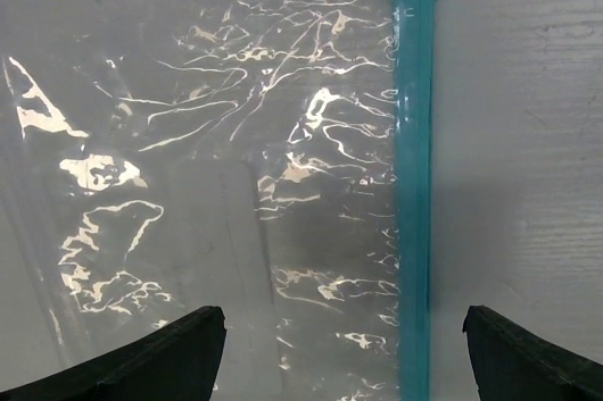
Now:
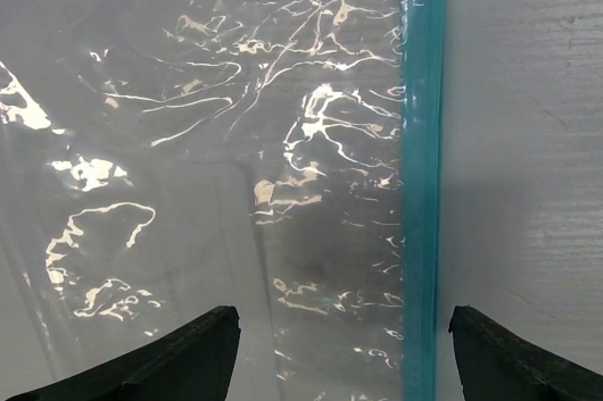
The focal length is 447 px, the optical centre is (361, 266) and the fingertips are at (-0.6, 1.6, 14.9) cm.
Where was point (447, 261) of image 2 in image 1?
[439, 251]
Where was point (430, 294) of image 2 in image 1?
[423, 282]
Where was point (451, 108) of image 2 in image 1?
[439, 109]
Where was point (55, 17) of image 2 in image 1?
[74, 27]
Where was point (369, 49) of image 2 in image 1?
[364, 55]
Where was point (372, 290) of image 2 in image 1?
[369, 279]
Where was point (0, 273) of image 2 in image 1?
[14, 269]
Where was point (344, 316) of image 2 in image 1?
[342, 305]
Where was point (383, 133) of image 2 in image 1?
[378, 132]
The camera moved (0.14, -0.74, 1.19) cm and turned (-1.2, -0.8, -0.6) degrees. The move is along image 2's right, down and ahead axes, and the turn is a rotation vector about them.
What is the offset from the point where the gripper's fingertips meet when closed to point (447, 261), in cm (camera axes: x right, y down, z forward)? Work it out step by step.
Same point in image 1: (439, 251)
Lens distortion: small
With the camera's turn undone = (439, 251) rotated by (1.2, 0.8, 0.6) degrees = (446, 242)
Shift in y = 242 - 261 = -19 px
Pixels from centre = 242 - 266 = -24 px
Depth = (focal length * move down - pixels from centre * move ahead) / shift = (447 * (-0.74) - (-24) * 1.19) / (-19) = (-330.78 - (-28.56)) / (-19) = -302.22 / (-19) = 15.9 cm
Right of the camera = (x - centre x) * depth / focal length = (447 - 361) * 15.9 / 447 = 3.1 cm
Down from the camera = (y - centre y) * depth / focal length = (261 - 266) * 15.9 / 447 = -0.2 cm
From the fingertips = (right, down, depth) - fingertips = (3.1, -0.2, 15.9) - (-0.6, 1.6, 14.9) = (3.7, -1.8, 1.0) cm
Between the fingers? no
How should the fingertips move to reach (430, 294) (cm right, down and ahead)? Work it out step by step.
Same point in image 1: (423, 282)
Lens distortion: small
With the camera's turn undone = (423, 282) rotated by (1.2, 0.8, 0.6) degrees = (429, 273)
Shift in y = 273 - 294 = -21 px
Pixels from centre = 273 - 266 = 7 px
Depth = (focal length * move down - pixels from centre * move ahead) / shift = (447 * (-0.74) - 7 * 1.19) / (-21) = (-330.78 - 8.33) / (-21) = -339.11 / (-21) = 16.1 cm
Right of the camera = (x - centre x) * depth / focal length = (430 - 361) * 16.1 / 447 = 2.5 cm
Down from the camera = (y - centre y) * depth / focal length = (294 - 266) * 16.1 / 447 = 1.0 cm
From the fingertips = (right, down, depth) - fingertips = (2.5, 1.0, 16.1) - (-0.6, 1.6, 14.9) = (3.1, -0.6, 1.2) cm
Between the fingers? maybe
